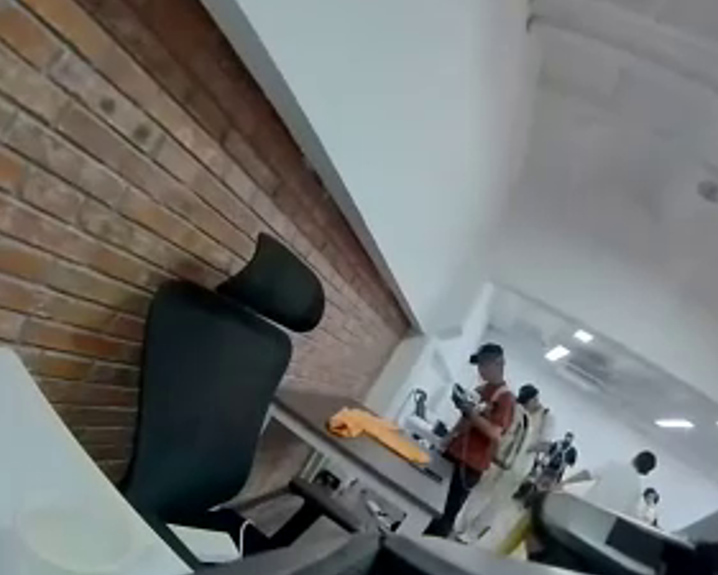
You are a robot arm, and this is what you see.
* **further back: pixel (369, 297) or pixel (192, 320):** pixel (369, 297)
* **spatial distance pixel (629, 236) to pixel (300, 461):** 11 ft
* **relative depth pixel (647, 195) wrt pixel (675, 90):** 3 ft
